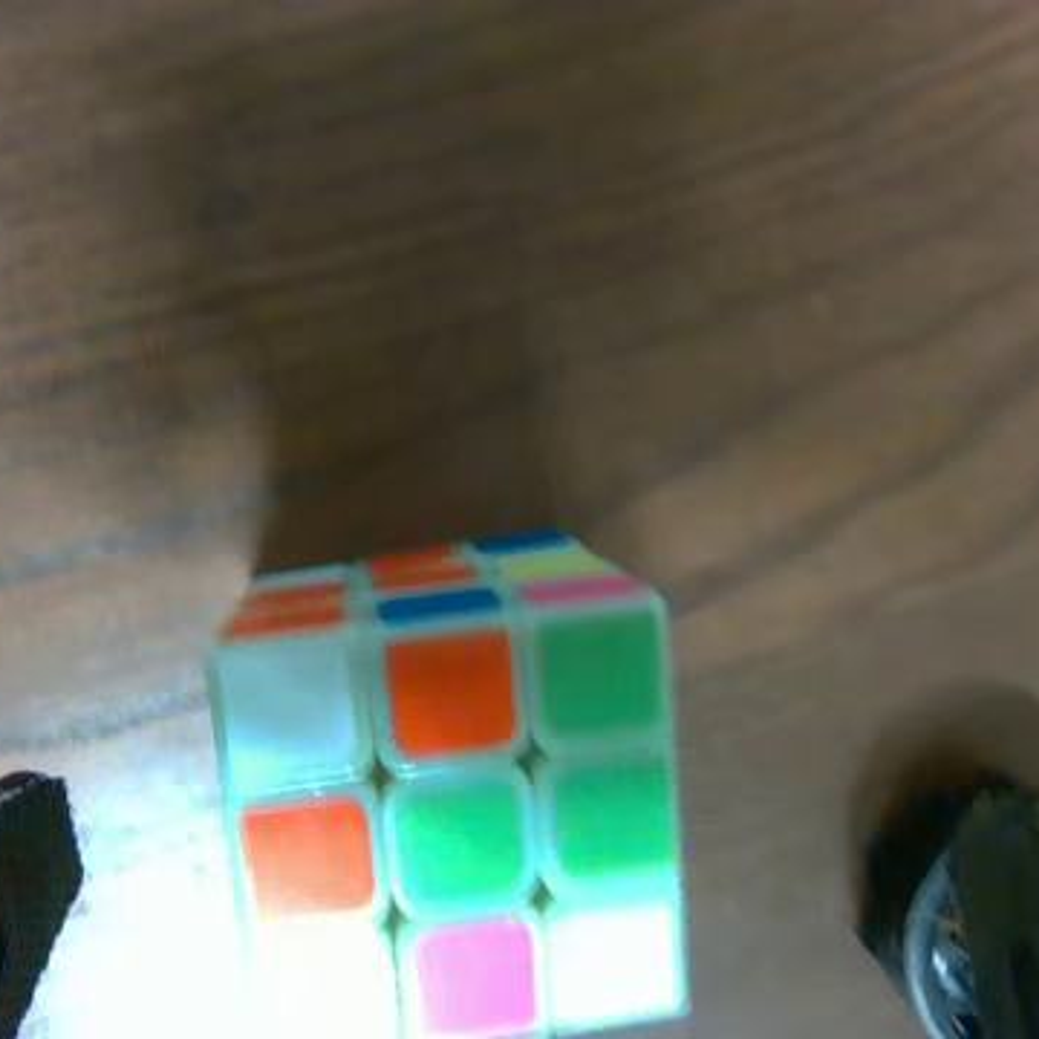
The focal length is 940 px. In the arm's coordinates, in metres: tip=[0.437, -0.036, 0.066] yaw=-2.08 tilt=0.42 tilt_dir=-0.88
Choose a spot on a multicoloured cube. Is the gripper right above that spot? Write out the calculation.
Multicoloured cube: at (443, 676)
Where the gripper would land: (475, 795)
Offset right in the image ≈ -0.004 m
Offset up in the image ≈ 0.015 m
Image right, in the arm's axes = (cos(yaw), sin(yaw)) = (cos(-2.08), sin(-2.08)) = (-0.487, -0.873)
Image up, in the arm's axes = (-sin(yaw), cos(yaw)) = (0.873, -0.487)
Move = offset right · image right + offset up · image up = -0.004 · (-0.487, -0.873) + 0.015 · (0.873, -0.487) = (0.015, -0.004) m
Target = tip + move = (0.437, -0.036) + (0.015, -0.004) = (0.452, -0.040) m
Distance to move = √(0.015² + (-0.004)²) = 0.016 m
Lined up (within 0.02 m)? 0.016 < 0.02, so yes
